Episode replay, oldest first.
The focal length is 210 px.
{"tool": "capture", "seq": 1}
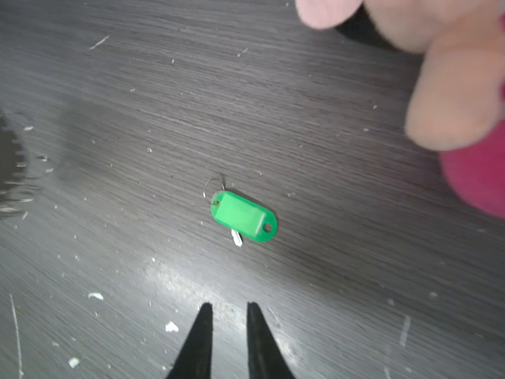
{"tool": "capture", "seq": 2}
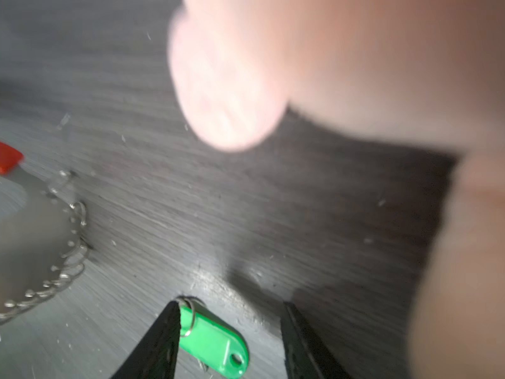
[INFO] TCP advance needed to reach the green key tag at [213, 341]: 0.6 centimeters
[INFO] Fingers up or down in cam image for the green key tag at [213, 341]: down
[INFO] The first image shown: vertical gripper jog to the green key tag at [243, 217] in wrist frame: 0.6 centimeters up
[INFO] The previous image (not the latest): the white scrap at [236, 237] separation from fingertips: 6.2 centimeters
